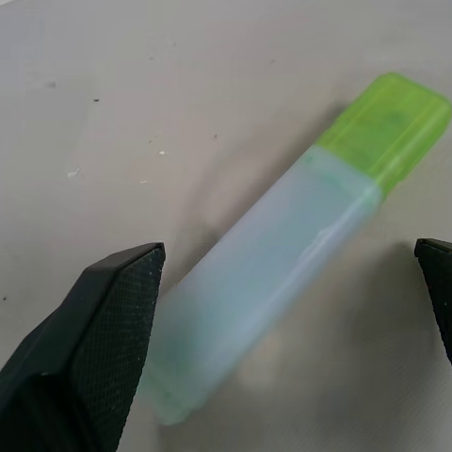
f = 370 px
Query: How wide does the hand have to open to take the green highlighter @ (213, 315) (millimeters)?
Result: Maybe 24 millimeters.
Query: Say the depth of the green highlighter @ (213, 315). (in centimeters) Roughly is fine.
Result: It's 9 centimeters away.
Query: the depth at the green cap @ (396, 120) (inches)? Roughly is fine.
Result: Depth: 4 inches.
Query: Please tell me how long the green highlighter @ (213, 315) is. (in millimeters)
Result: 109 millimeters, roughly.
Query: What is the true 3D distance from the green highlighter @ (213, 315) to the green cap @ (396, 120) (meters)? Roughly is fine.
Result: Somewhere around 0.07 meters.
